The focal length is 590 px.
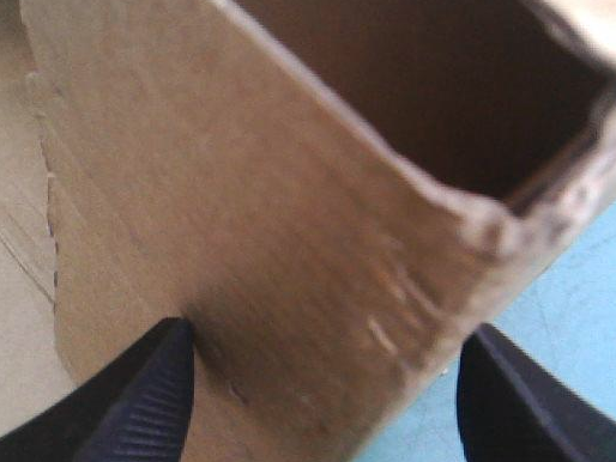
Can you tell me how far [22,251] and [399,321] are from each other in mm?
222

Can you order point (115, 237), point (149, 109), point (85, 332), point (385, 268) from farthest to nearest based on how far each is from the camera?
point (85, 332) → point (115, 237) → point (149, 109) → point (385, 268)

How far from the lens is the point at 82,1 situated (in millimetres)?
97

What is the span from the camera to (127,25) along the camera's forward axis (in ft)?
0.295

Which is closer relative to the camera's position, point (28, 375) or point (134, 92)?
point (134, 92)

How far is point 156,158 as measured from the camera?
4.04 inches

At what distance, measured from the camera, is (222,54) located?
0.076m

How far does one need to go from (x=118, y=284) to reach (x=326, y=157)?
0.093m

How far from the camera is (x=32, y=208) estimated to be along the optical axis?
26.3 cm

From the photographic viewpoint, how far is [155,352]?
10.2 centimetres

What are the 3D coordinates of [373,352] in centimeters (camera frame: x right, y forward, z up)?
(0.9, 8.4, -1.7)

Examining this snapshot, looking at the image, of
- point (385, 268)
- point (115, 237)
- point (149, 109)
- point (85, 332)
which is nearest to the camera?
point (385, 268)

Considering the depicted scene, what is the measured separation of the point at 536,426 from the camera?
84mm

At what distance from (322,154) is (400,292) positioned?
0.020m

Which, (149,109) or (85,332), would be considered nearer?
(149,109)

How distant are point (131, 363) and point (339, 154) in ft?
0.174

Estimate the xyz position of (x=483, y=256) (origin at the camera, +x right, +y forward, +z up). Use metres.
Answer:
(0.019, 0.064, -0.003)

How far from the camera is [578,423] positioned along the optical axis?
83 mm

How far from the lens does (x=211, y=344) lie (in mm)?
123

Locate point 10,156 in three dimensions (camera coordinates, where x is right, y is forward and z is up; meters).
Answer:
(-0.135, 0.273, 0.034)

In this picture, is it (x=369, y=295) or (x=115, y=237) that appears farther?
(x=115, y=237)
